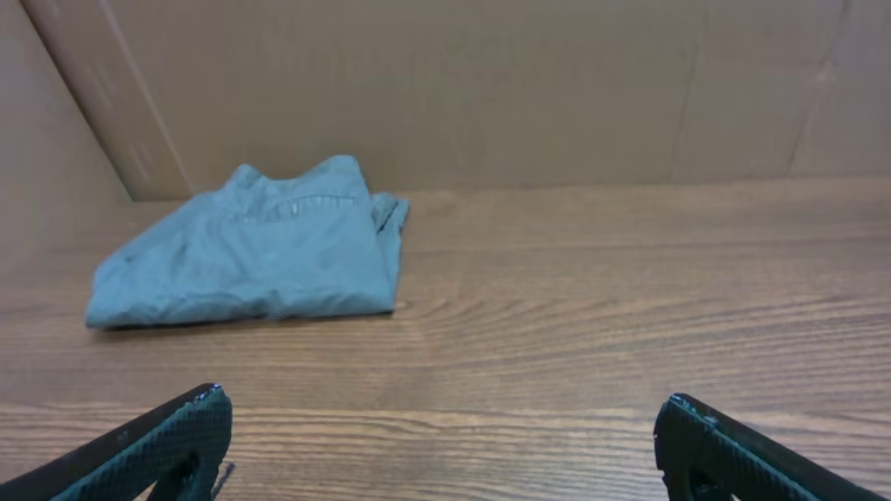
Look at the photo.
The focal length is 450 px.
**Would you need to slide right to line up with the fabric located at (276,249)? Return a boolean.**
False

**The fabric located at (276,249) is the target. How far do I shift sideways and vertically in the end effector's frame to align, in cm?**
16.5 cm left, then 11.9 cm down

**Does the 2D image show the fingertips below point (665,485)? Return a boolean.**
False

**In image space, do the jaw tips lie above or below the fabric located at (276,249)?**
Below

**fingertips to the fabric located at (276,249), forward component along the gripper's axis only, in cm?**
32.3 cm

